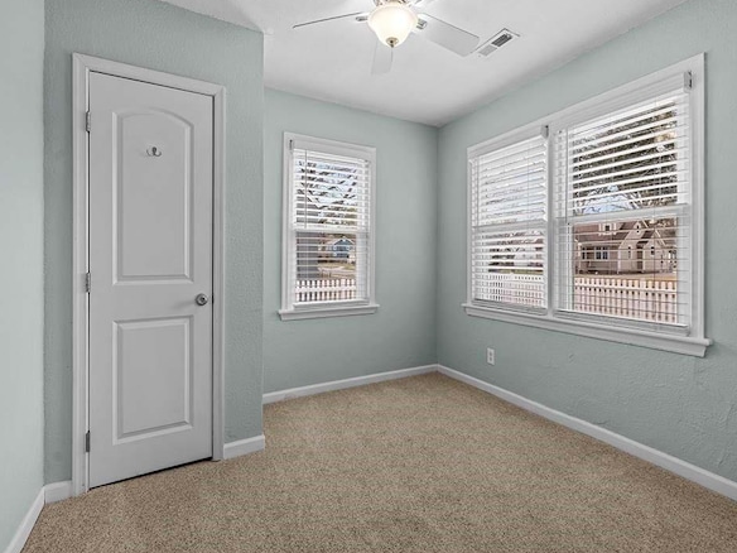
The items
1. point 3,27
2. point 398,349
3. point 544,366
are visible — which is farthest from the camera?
point 398,349

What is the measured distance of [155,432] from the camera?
7.41 feet

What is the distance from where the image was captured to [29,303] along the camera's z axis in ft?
5.92

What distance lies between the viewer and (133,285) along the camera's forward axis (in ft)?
7.16

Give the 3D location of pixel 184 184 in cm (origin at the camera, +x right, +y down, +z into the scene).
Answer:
(-100, -50, 230)

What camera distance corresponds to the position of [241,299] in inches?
98.0

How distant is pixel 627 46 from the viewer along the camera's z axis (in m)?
2.46

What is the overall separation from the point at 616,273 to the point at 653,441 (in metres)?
0.99

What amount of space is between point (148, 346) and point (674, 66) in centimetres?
321

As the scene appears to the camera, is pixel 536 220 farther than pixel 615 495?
Yes

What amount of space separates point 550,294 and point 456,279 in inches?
42.9

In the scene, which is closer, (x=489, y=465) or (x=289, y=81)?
(x=489, y=465)

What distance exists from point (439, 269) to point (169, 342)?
268 cm

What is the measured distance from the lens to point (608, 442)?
2.60 meters

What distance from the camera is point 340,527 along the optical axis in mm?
1823

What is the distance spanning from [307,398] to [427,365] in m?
1.33

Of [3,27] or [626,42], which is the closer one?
[3,27]

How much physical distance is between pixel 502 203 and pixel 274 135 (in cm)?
196

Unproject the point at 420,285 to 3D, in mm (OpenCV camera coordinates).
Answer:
(528, 95, 4159)

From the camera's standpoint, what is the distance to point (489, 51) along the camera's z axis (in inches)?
106

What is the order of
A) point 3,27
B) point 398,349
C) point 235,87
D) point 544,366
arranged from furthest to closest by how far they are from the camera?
point 398,349
point 544,366
point 235,87
point 3,27

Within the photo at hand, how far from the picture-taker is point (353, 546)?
1.70m

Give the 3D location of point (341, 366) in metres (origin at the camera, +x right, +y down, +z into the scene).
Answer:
(-0.24, 0.81, 3.73)
